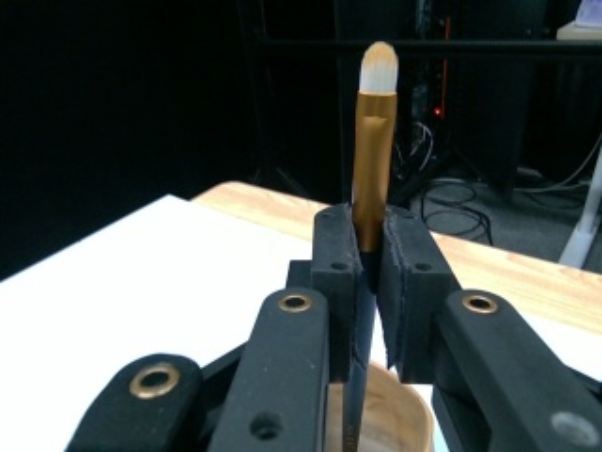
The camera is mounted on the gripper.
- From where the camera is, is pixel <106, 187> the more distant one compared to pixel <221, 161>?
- Nope
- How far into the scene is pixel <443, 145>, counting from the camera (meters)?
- 1.86 m
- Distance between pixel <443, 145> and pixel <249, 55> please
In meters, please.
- 1.01 m
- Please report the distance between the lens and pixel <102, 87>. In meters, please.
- 1.09 m
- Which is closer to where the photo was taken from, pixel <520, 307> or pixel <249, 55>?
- Pixel <520, 307>
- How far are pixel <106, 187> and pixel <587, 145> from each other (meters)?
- 1.63 m
